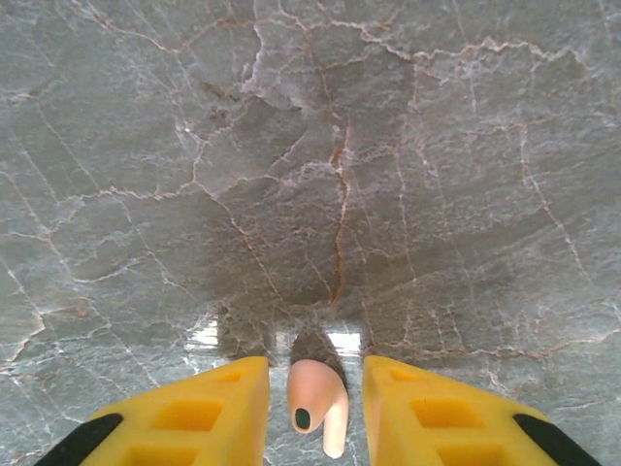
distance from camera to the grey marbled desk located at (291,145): 8.1 cm
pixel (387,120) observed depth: 7.9 cm
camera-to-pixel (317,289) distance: 9.2 cm
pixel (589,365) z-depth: 9.5 cm
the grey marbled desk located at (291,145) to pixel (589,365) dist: 9.2 cm
